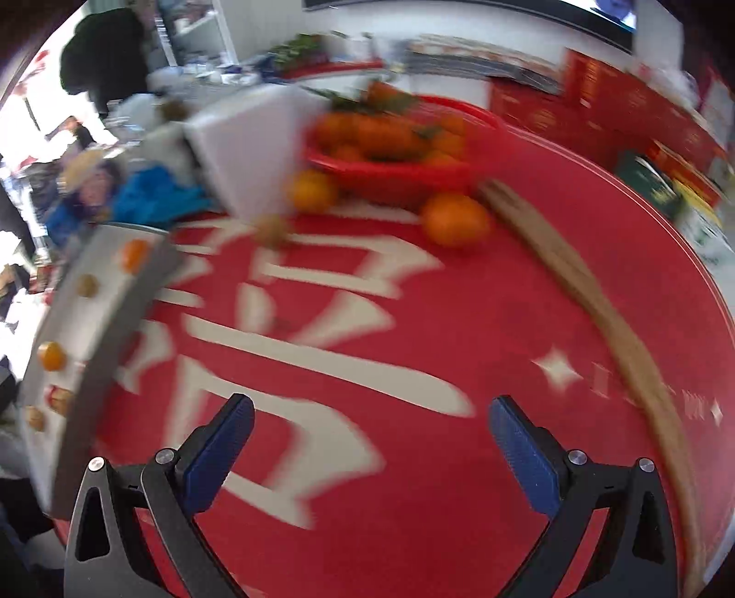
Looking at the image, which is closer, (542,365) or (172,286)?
(542,365)

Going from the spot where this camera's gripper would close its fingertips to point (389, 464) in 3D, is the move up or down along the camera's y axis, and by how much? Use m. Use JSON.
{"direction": "down", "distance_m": 0.033}

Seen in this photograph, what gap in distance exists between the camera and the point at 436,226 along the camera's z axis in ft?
0.54

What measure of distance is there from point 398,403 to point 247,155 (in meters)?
0.19

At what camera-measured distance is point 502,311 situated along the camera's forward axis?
0.15 m

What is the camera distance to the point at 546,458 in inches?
2.53

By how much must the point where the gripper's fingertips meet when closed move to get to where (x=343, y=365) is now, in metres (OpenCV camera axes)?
(-0.015, -0.010, 0.017)

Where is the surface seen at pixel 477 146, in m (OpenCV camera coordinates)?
(0.095, -0.150, 0.207)

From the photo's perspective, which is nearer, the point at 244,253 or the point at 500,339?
the point at 500,339

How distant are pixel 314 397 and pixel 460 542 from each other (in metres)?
0.10

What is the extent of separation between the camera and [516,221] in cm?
17.6

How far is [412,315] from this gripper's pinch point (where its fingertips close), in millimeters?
51

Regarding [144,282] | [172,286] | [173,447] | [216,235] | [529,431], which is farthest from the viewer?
[216,235]

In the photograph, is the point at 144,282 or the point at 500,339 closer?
the point at 500,339

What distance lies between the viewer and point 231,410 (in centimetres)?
9.3

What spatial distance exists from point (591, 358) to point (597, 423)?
0.129 ft

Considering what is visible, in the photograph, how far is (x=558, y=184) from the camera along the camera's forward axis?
0.21 metres

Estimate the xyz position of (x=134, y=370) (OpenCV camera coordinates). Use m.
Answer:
(-0.181, 0.043, 0.159)

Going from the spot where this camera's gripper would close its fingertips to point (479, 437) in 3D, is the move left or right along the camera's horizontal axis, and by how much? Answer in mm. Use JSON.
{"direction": "right", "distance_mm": 51}

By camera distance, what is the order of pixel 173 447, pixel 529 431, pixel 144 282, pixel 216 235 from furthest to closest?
pixel 216 235
pixel 144 282
pixel 173 447
pixel 529 431

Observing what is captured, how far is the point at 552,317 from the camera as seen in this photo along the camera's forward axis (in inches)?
5.72

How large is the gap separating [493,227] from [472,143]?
0.09m

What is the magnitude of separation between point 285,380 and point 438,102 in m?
0.28

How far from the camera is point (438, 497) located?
10.8 centimetres

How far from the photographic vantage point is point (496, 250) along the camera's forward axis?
0.571 ft

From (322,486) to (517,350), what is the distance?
0.12 meters

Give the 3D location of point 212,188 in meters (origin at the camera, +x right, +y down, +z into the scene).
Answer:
(-0.139, -0.111, 0.205)
